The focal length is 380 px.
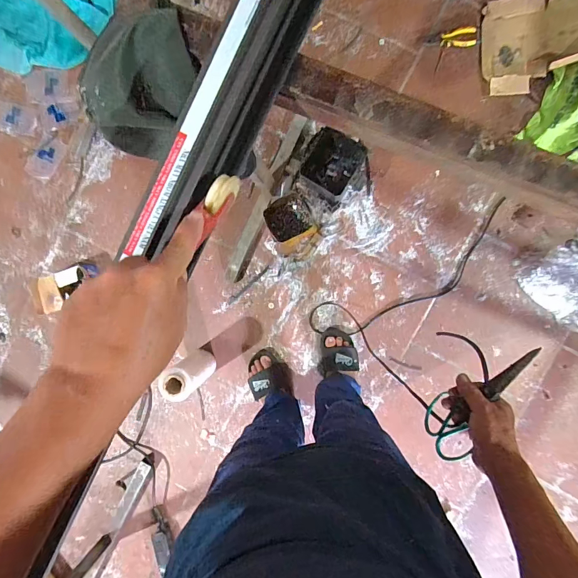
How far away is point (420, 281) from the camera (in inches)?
47.04

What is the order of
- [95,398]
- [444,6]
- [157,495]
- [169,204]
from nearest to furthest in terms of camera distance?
1. [95,398]
2. [169,204]
3. [444,6]
4. [157,495]

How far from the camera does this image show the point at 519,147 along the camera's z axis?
360mm

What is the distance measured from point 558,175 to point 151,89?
428 mm

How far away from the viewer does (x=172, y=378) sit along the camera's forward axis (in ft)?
3.36

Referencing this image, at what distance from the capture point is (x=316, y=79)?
381 millimetres

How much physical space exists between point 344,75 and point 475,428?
0.47m

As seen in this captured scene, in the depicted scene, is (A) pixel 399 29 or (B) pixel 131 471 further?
(B) pixel 131 471

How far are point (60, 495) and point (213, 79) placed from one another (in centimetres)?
33.4

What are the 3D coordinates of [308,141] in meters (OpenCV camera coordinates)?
(0.060, -0.465, 1.195)

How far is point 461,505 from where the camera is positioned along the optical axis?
121.0cm

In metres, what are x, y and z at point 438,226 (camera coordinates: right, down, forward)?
(0.463, -0.192, 1.174)

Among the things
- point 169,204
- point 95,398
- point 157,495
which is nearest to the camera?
point 95,398

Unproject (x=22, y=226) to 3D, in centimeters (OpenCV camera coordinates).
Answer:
(-92.8, -21.6, 132.2)

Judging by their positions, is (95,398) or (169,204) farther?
(169,204)

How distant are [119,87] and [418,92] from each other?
41.10 inches

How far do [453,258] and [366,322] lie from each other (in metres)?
0.33

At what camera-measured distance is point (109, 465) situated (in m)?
1.31

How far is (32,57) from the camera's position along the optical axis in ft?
4.21

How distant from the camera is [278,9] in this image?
345 mm

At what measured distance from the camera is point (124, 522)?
1.28m

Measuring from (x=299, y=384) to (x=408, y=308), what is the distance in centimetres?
42.9

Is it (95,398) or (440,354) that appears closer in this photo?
(95,398)
